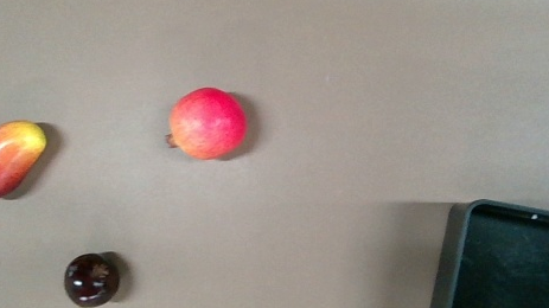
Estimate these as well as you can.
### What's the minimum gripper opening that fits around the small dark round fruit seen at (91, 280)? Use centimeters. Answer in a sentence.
The small dark round fruit seen at (91, 280) is roughly 5.9 cm across.

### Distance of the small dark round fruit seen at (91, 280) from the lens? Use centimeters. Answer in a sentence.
In this image, the depth of the small dark round fruit seen at (91, 280) is roughly 50.8 cm.

